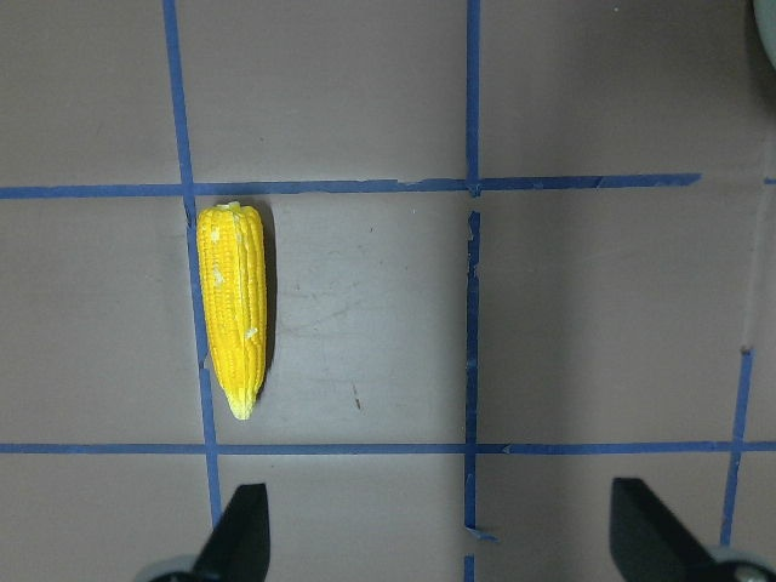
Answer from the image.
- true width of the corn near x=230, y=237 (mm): 48
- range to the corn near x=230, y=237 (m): 0.43
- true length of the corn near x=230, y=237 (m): 0.18
